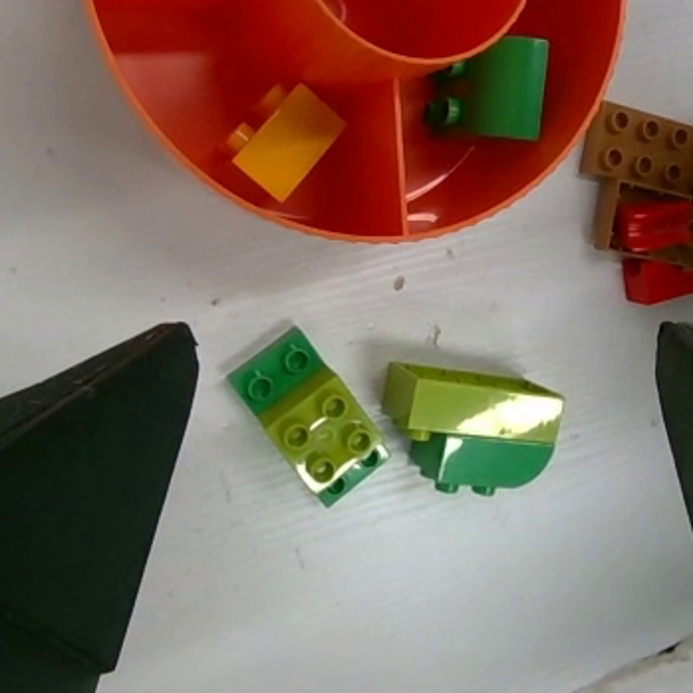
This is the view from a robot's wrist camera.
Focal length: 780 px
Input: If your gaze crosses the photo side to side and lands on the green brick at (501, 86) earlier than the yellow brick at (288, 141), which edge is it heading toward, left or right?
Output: left
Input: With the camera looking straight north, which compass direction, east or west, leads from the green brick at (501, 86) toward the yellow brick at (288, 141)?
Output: west
